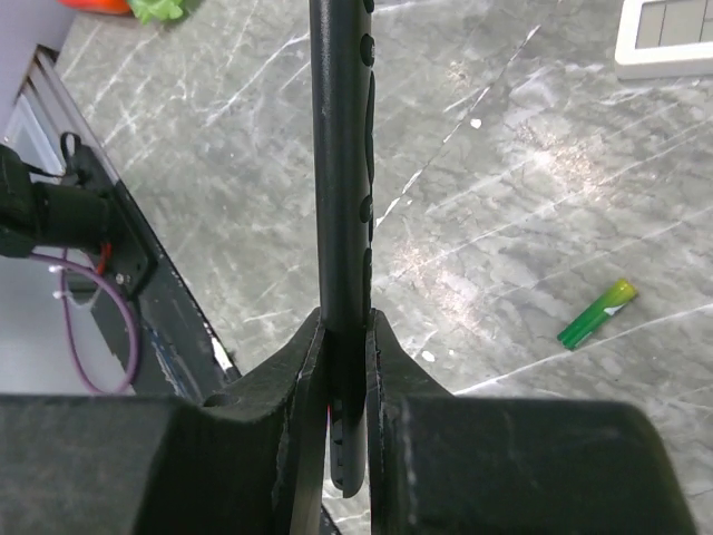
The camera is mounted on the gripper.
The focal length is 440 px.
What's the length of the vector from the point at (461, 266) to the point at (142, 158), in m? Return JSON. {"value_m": 0.352}
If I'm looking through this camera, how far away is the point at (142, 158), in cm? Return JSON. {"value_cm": 44.0}
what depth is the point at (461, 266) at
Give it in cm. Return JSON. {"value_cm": 26.0}
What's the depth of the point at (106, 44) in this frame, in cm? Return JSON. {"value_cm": 48.7}
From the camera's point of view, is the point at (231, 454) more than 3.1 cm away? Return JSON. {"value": true}
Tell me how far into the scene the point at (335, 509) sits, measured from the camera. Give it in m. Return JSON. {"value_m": 0.298}
